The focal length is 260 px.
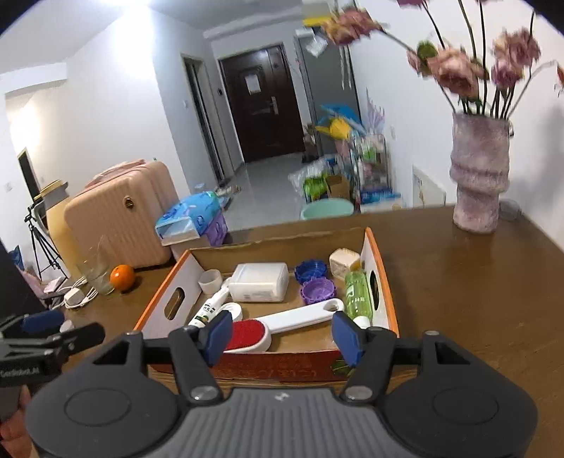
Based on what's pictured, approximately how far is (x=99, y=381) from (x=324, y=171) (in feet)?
8.718

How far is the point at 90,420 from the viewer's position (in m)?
0.036

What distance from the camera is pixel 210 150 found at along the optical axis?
3.431 m

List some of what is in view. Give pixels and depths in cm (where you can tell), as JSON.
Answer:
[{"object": "brown table", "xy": [458, 299], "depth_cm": 31.5}, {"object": "orange-edged cardboard box", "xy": [282, 365], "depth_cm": 25.2}, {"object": "purple lid", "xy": [317, 291], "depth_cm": 37.4}, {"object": "green bottle", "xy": [358, 294], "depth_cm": 33.5}, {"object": "soap block", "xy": [344, 262], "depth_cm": 38.3}, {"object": "clear plastic case", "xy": [259, 282]}]

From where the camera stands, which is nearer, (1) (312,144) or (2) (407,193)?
(2) (407,193)

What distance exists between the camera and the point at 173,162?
2.469 meters

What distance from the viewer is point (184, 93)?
258.8 centimetres

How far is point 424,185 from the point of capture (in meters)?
1.160

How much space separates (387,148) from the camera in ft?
5.634

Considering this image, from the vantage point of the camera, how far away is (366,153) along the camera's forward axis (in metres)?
1.698

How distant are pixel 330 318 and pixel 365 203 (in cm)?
155.0

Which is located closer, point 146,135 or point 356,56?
point 356,56

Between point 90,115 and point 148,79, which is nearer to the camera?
point 148,79

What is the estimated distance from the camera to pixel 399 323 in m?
0.315

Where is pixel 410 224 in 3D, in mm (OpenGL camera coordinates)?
(267, 62, -506)

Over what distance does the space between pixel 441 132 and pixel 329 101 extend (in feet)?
6.467

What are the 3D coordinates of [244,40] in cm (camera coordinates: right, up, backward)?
(-67.0, 360.5, -328.8)

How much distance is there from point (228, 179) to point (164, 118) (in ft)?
5.879
